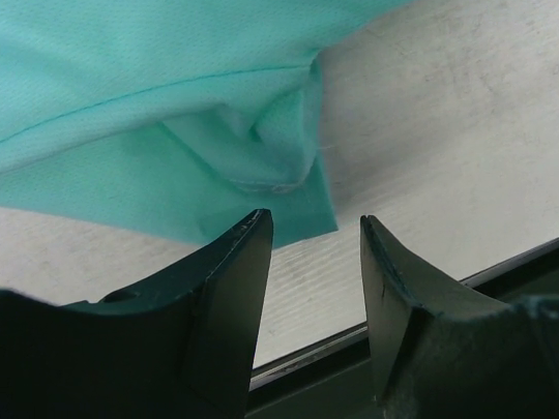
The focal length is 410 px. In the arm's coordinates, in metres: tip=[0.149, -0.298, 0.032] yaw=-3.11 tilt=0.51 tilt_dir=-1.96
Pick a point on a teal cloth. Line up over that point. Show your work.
Teal cloth: pixel (160, 46)
Going straight down, the gripper lands at: (308, 204)
Offset right in the image ≈ -0.043 m
Offset up in the image ≈ 0.064 m
Image right, in the arm's axes = (cos(yaw), sin(yaw)) = (cos(-3.11), sin(-3.11)) = (-1.000, -0.032)
Image up, in the arm's axes = (-sin(yaw), cos(yaw)) = (0.032, -1.000)
Move = offset right * image right + offset up * image up = -0.043 * (-1.000, -0.032) + 0.064 * (0.032, -1.000) = (0.045, -0.063) m
New position = tip + move = (0.149, -0.298) + (0.045, -0.063) = (0.194, -0.361) m
Distance to move = sqrt(0.045^2 + (-0.063)^2) = 0.077 m
Lined up before the move (within 0.02 m)? 0.077 >= 0.02, so no
